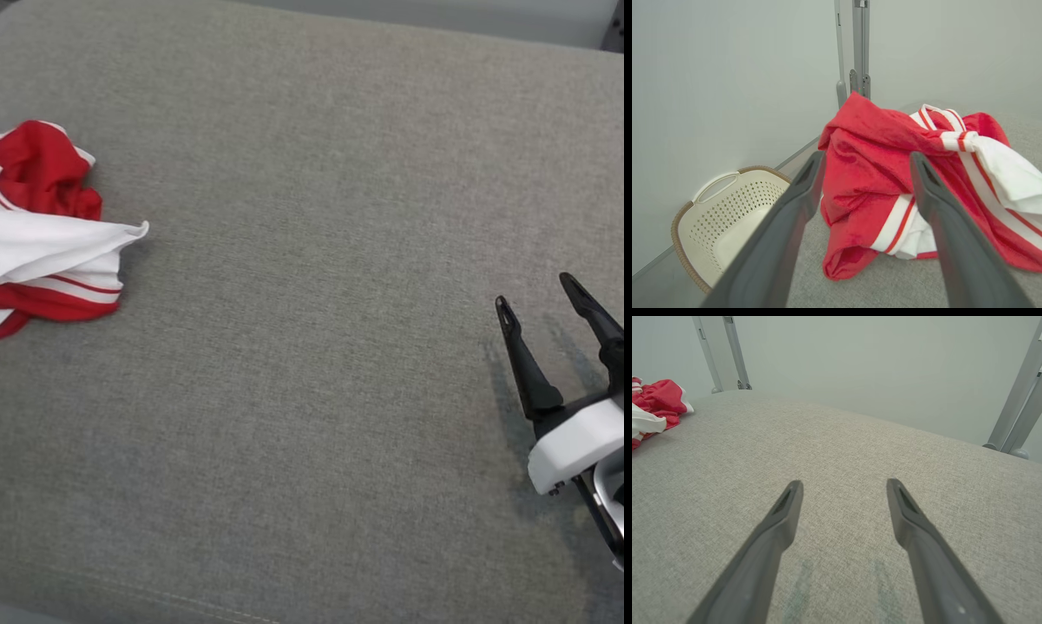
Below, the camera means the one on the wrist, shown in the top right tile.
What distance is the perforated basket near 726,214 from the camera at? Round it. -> Maybe 24 in.
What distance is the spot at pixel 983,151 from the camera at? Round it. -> Maybe 5 in.
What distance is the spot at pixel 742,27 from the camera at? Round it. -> Maybe 18 in.
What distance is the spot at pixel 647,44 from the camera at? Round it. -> Maybe 14 in.
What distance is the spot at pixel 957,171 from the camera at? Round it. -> Maybe 6 in.
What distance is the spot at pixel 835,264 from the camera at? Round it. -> Maybe 6 in.
